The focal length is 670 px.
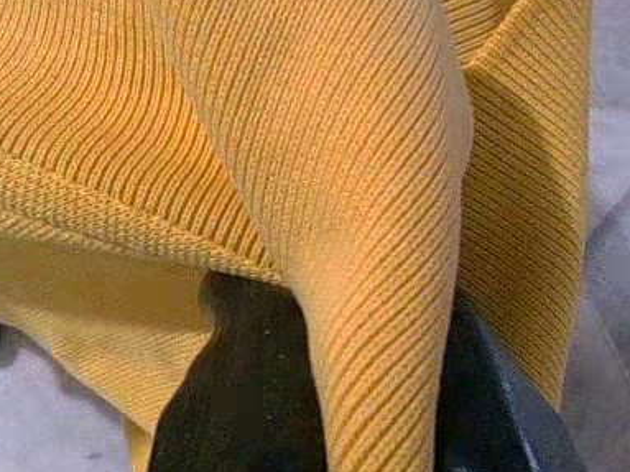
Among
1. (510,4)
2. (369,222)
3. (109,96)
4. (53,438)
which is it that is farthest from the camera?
(53,438)

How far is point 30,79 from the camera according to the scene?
0.084 meters

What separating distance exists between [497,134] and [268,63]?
4.5 cm

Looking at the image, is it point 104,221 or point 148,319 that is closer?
point 104,221

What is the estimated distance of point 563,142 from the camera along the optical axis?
0.335 feet

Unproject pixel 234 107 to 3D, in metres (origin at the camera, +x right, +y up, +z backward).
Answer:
(-0.008, 0.013, -0.068)

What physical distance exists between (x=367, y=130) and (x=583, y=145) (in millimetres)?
56

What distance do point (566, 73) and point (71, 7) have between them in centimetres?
7.3

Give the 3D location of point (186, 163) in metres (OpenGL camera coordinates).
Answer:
(-0.015, 0.009, -0.078)

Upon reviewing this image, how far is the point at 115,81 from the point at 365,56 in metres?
0.037

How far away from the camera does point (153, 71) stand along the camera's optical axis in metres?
0.086

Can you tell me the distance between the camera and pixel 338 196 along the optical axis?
0.206 feet

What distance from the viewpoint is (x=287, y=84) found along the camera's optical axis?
66mm

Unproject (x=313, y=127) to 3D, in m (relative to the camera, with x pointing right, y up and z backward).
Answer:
(0.000, 0.010, -0.065)

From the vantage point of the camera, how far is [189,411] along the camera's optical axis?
60mm

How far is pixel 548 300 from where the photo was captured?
101mm

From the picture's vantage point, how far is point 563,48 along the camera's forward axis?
10.2cm

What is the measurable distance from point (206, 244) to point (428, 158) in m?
0.026

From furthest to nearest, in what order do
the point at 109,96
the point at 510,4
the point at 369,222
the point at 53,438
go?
the point at 53,438
the point at 510,4
the point at 109,96
the point at 369,222

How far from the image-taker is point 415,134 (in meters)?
0.064

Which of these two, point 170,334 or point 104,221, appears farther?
point 170,334

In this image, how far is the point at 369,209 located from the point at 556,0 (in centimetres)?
6.0

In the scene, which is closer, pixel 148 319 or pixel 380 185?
pixel 380 185
